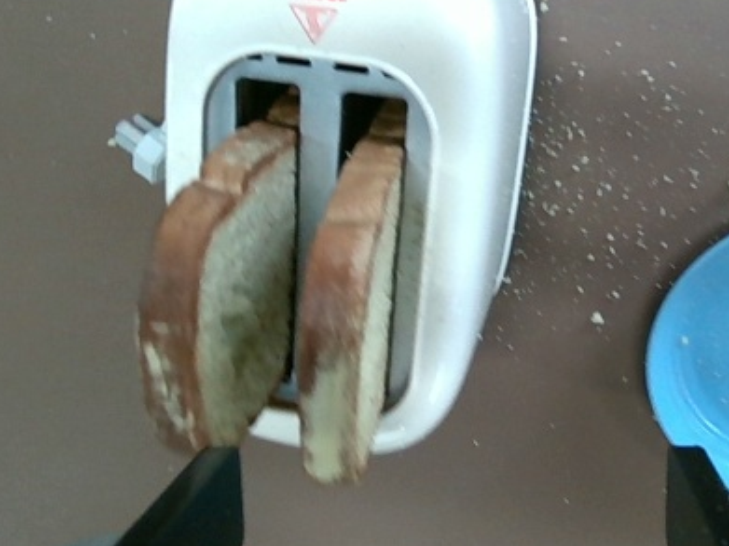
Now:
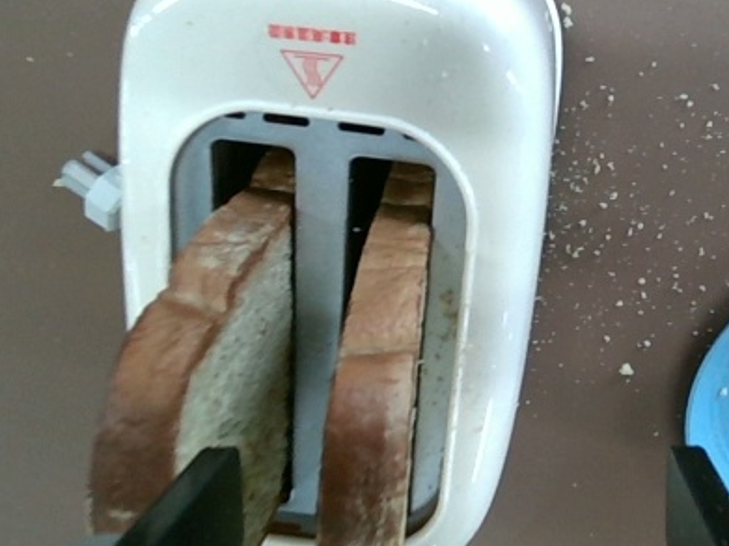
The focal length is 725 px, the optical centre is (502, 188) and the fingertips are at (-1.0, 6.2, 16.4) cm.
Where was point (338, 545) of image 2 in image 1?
[314, 353]
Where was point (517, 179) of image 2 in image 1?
[472, 108]
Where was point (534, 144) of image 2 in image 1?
[486, 81]
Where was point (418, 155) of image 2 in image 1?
[394, 90]
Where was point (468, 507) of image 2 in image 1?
[435, 394]
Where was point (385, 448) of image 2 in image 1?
[349, 280]
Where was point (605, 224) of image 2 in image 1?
[576, 185]
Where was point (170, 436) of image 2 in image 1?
[197, 273]
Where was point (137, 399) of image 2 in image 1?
[173, 246]
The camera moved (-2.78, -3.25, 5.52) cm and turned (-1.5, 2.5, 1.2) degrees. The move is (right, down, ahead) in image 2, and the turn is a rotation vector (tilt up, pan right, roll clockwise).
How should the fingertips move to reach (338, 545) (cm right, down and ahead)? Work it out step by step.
Same point in image 1: (314, 353)
Lens distortion: small
Without the rotation = (314, 353) rotated by (1.5, -2.5, -1.2) degrees = (284, 339)
Parallax in y = 339 − 545 = -206 px
Pixels from centre = 339 − 188 = 151 px
Depth = (focal length × move down − pixels from centre × move ahead) ÷ parallax = (725 × (-3.25) − 151 × 5.52) ÷ (-206) = (-2356.25 − 833.52) ÷ (-206) = -3189.77 ÷ (-206) = 15.5 cm
Right of the camera = (x − centre x) × depth ÷ focal length = (338 − 502) × 15.5 ÷ 725 = -3.5 cm
Down from the camera = (y − centre y) × depth ÷ focal length = (545 − 188) × 15.5 ÷ 725 = 7.6 cm
From the fingertips = (right, down, depth) − fingertips = (-3.5, 7.6, 15.5) − (-1.0, 6.2, 16.4) = (-2.5, 1.4, -0.9) cm
Is that point where the fingertips would close? maybe
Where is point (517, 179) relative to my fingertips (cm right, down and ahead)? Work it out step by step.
Same point in image 1: (472, 108)
Lens distortion: small
Without the rotation = (472, 108) rotated by (1.5, -2.5, -1.2) degrees = (438, 89)
Parallax in y = 89 − 179 = -90 px
Pixels from centre = 89 − 188 = -99 px
Depth = (focal length × move down − pixels from centre × move ahead) ÷ parallax = (725 × (-3.25) − (-99) × 5.52) ÷ (-90) = (-2356.25 − (-546.48)) ÷ (-90) = -1809.77 ÷ (-90) = 20.1 cm
Right of the camera = (x − centre x) × depth ÷ focal length = (517 − 502) × 20.1 ÷ 725 = 0.4 cm
Down from the camera = (y − centre y) × depth ÷ focal length = (179 − 188) × 20.1 ÷ 725 = -0.2 cm
From the fingertips = (right, down, depth) − fingertips = (0.4, -0.2, 20.1) − (-1.0, 6.2, 16.4) = (1.4, -6.4, 3.7) cm
Is that point where the fingertips would close? no
